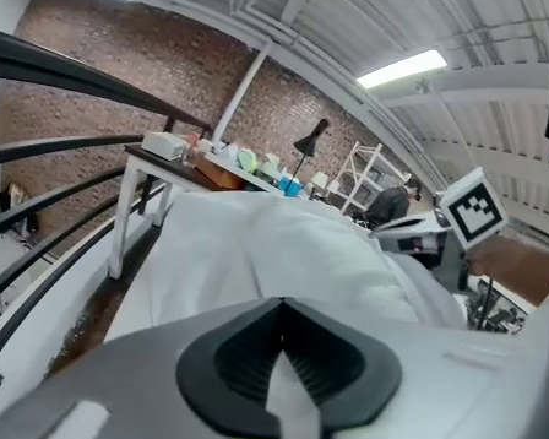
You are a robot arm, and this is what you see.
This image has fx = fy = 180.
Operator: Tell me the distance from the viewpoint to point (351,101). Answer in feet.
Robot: 8.9
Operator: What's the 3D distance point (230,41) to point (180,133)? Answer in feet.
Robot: 5.3
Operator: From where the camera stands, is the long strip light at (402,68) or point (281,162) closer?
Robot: long strip light at (402,68)
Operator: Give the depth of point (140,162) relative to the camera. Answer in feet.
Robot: 2.1
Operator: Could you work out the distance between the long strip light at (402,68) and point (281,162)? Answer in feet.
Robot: 6.9
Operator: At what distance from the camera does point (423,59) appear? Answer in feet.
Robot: 3.2
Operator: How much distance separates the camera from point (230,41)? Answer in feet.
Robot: 6.7
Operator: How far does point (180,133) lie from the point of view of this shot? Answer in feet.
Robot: 8.0
